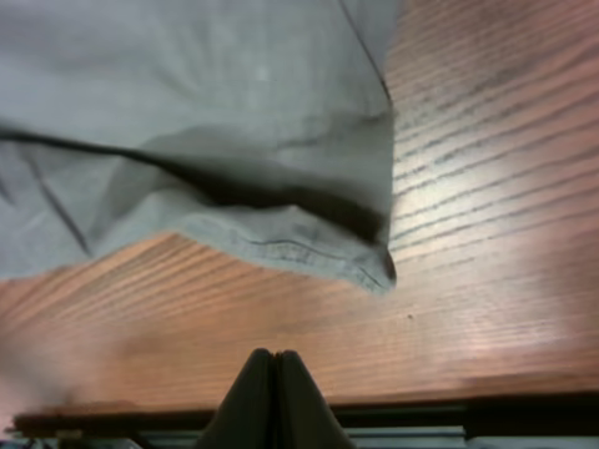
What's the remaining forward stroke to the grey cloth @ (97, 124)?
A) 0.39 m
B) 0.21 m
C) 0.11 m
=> C
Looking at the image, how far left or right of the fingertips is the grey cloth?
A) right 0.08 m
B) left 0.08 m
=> B
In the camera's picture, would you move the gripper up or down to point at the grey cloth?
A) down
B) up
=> B
